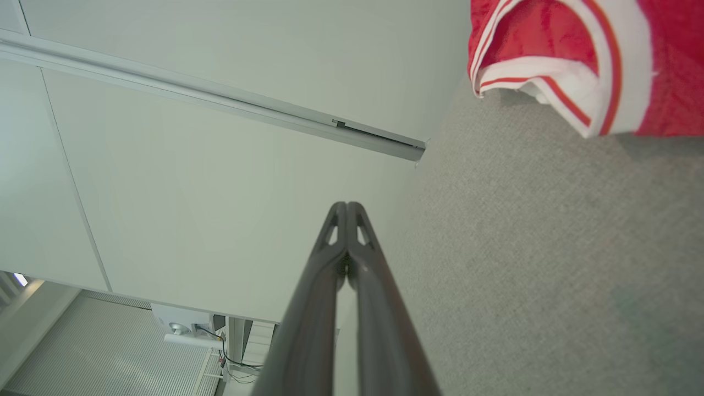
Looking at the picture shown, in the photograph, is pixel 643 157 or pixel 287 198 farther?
pixel 287 198

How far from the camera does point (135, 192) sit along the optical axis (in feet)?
2.758

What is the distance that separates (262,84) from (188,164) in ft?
1.108

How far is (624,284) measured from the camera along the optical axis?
0.125 metres

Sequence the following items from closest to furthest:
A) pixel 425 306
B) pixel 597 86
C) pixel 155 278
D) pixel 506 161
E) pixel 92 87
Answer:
pixel 597 86 < pixel 506 161 < pixel 425 306 < pixel 92 87 < pixel 155 278

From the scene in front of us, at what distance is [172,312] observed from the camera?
44.30 inches

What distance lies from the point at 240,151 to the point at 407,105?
471 mm

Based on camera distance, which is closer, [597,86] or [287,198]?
[597,86]

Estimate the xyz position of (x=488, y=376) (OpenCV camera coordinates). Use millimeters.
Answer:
(100, 129, 191)

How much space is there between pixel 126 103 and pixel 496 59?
33.02 inches

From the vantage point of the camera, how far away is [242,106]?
0.686 meters

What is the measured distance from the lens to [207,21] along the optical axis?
0.568 meters

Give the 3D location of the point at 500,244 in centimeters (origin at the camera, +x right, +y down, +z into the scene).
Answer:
(11.6, 3.6, 20.6)

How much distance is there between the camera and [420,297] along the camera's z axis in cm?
30.4

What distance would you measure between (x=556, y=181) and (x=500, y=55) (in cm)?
10.4

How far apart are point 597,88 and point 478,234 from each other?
0.145 meters

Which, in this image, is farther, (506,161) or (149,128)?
(149,128)

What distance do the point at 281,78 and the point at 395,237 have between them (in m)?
0.471

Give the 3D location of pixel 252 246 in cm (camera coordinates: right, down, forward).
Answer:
(-35.7, 17.7, 98.7)

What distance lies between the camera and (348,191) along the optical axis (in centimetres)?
83.7

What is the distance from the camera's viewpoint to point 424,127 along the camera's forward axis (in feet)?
2.336

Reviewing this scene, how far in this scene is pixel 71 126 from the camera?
2.307ft

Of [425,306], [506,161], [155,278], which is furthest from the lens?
[155,278]
